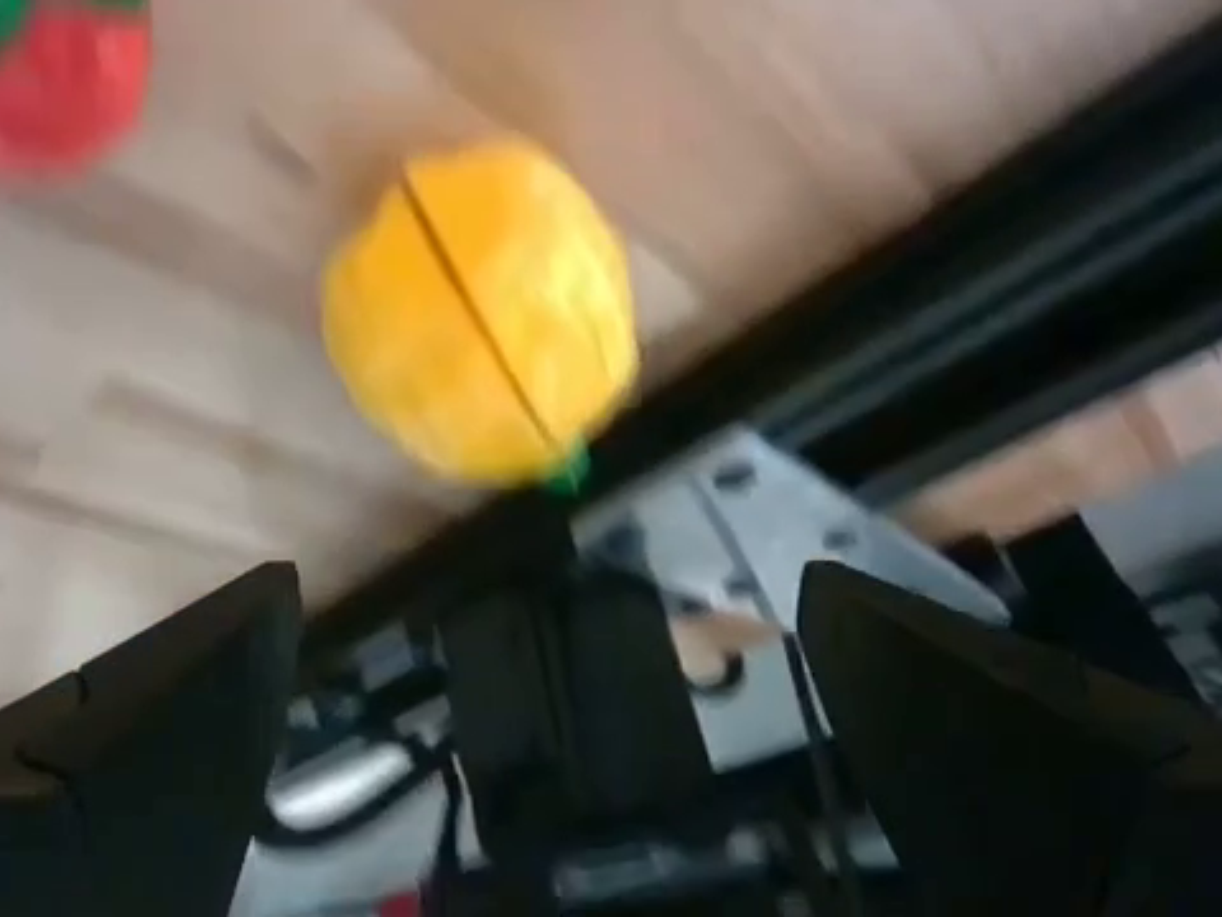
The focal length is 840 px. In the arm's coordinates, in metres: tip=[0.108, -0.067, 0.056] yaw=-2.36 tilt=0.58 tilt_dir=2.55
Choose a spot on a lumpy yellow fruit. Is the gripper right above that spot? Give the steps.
Lumpy yellow fruit: at (479, 317)
Spot straight below the gripper: (543, 444)
Gap right in the picture ≈ -0.008 m
Gap up in the picture ≈ 0.022 m
Picture right, in the arm's axes = (cos(yaw), sin(yaw)) = (cos(-2.36), sin(-2.36)) = (-0.710, -0.704)
Picture up, in the arm's axes = (-sin(yaw), cos(yaw)) = (0.704, -0.710)
Move = gap right · picture right + gap up · picture up = -0.008 · (-0.710, -0.704) + 0.022 · (0.704, -0.710) = (0.021, -0.010) m
New position = tip + move = (0.108, -0.067) + (0.021, -0.010) = (0.129, -0.077) m
Length of the move = √(0.021² + (-0.010)²) = 0.023 m
Lined up (within 0.02 m)? 0.023 ≥ 0.02, so no
